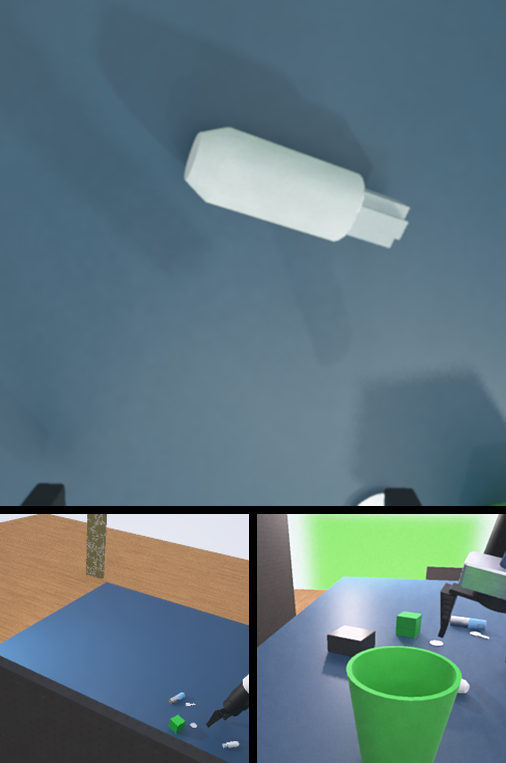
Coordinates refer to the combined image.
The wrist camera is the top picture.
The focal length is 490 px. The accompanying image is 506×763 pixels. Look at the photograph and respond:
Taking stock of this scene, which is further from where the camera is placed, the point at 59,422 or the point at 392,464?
the point at 392,464

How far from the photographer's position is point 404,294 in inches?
5.94

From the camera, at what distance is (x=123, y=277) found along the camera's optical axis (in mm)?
130

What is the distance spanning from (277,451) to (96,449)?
0.059m

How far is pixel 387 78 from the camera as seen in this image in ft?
0.404

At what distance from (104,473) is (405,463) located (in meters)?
0.106

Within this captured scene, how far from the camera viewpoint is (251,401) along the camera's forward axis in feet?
0.509

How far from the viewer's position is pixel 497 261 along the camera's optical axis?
0.153m

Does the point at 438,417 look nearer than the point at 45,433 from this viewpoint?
No

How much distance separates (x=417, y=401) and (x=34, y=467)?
125 mm

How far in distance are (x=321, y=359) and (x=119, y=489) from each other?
0.256ft

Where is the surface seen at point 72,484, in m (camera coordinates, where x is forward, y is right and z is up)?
(0.154, -0.057, -0.073)

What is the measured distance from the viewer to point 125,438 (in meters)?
0.151

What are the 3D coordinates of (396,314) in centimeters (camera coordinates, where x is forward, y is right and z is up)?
(15.3, 4.4, -1.9)

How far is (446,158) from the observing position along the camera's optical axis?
135 millimetres

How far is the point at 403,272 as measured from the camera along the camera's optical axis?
14.8 centimetres

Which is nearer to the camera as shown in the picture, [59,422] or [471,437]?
[59,422]

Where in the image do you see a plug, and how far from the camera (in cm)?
(290,189), 11.4 cm
